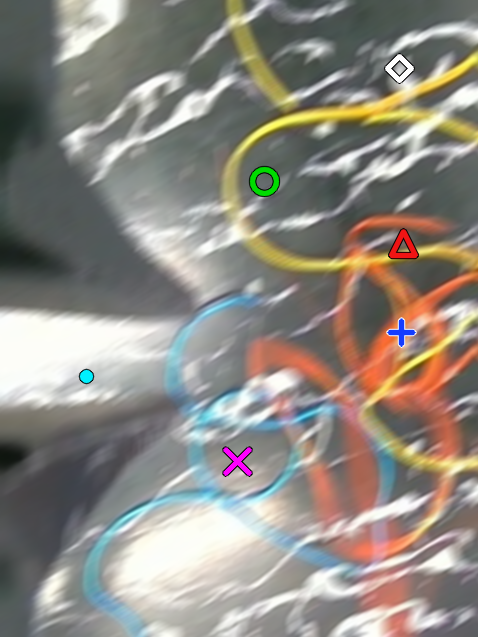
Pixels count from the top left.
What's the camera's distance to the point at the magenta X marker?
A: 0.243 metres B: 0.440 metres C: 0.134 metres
B
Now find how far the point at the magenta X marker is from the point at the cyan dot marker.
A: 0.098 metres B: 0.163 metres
A
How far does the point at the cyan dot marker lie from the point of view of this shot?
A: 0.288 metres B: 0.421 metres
B
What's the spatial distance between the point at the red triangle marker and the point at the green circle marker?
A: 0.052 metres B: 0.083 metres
B
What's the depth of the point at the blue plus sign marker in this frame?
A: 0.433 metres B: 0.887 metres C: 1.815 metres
A
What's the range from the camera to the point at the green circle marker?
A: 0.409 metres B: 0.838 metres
A
